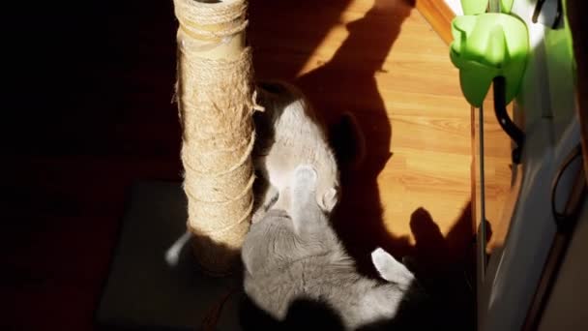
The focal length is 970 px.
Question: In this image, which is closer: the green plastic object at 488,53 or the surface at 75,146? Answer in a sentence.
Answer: Of the green plastic object at 488,53 and the surface at 75,146, the camera is closer to the green plastic object at 488,53.

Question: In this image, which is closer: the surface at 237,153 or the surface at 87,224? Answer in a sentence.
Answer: Of the surface at 237,153 and the surface at 87,224, the camera is closer to the surface at 237,153.

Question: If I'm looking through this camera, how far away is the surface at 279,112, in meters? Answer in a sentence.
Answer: In this image, the depth of the surface at 279,112 is roughly 1.49 metres.

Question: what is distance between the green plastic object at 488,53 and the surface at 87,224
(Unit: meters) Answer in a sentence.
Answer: A straight line from the green plastic object at 488,53 to the surface at 87,224 would be 0.72 metres long.

